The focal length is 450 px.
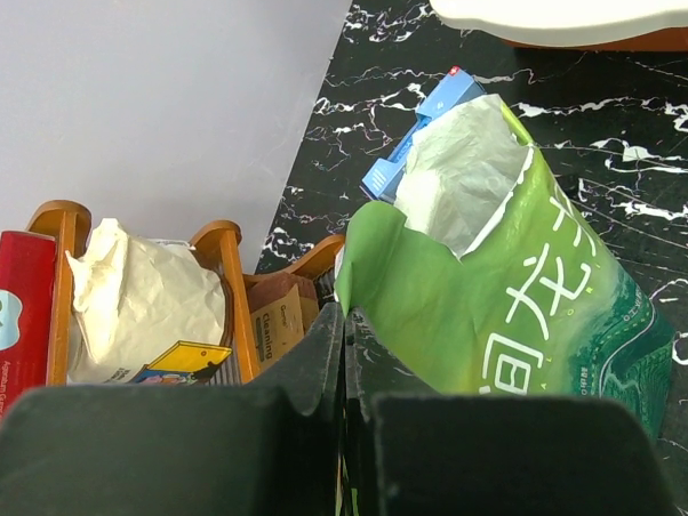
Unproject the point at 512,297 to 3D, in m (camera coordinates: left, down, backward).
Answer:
(-0.078, 0.018, -0.203)

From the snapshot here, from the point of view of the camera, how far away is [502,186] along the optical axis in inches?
8.23

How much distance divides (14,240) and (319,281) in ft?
1.044

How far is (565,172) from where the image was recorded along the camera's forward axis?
0.398 meters

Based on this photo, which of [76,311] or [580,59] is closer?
[76,311]

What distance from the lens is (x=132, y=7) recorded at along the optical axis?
48.1 centimetres

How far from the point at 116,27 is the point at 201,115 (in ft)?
0.421

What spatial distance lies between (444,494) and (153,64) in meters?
0.582

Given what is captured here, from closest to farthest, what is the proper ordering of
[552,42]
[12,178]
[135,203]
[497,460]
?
1. [497,460]
2. [552,42]
3. [12,178]
4. [135,203]

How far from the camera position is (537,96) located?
0.434m

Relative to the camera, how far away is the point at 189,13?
20.65 inches

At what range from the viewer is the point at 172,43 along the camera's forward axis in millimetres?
519

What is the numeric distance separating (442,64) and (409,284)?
43.7cm

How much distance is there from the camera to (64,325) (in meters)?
0.323

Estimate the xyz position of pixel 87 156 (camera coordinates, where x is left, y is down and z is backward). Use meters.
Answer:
(0.279, -0.110, -0.484)

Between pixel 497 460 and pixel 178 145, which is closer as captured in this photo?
pixel 497 460

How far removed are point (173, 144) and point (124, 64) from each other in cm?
9.9

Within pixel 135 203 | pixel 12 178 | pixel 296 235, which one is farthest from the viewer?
pixel 296 235

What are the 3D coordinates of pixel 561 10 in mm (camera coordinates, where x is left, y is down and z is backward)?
(-156, -178, -315)

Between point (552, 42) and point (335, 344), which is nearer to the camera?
point (335, 344)

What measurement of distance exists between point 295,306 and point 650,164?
1.151 feet

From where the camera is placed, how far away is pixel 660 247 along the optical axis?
33.5 centimetres

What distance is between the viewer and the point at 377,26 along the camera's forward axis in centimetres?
62.5
